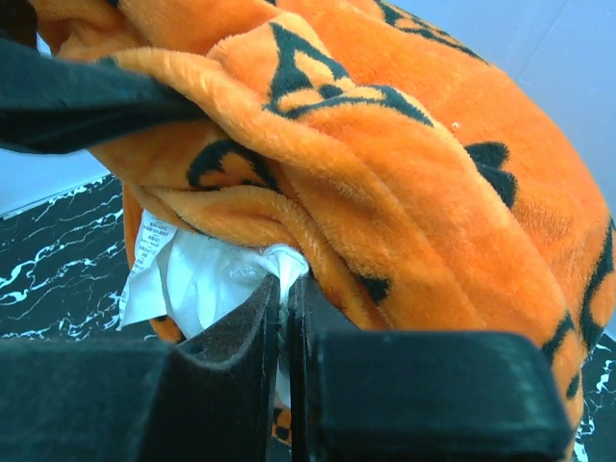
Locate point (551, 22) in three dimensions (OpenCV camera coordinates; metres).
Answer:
(0.287, -0.251, 0.443)

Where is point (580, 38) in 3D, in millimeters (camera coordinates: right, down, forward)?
(310, -224, 427)

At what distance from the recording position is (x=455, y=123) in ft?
0.535

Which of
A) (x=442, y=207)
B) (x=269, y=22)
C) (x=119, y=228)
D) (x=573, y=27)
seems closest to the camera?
(x=442, y=207)

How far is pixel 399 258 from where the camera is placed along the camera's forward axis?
12.0cm

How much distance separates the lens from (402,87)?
16.8 cm

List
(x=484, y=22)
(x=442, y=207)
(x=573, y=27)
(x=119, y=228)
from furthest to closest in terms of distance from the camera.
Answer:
1. (x=119, y=228)
2. (x=484, y=22)
3. (x=573, y=27)
4. (x=442, y=207)

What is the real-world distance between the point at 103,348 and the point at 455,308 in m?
0.106

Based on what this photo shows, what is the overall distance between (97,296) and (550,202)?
584mm

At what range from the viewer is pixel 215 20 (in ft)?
0.498

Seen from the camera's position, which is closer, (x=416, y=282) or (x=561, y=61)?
(x=416, y=282)

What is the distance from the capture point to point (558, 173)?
6.22 inches

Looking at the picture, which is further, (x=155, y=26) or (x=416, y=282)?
(x=155, y=26)

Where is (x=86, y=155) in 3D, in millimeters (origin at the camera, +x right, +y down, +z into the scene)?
(-407, -145, 686)

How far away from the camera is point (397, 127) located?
0.389ft

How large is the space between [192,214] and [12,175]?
2.186 ft

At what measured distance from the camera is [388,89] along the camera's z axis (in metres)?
0.128

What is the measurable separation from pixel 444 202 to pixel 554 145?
87 millimetres

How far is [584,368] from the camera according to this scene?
0.518m

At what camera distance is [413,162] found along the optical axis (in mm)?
116

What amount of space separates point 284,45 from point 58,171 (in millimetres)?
702

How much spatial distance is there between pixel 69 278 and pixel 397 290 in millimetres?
597

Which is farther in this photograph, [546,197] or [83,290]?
[83,290]
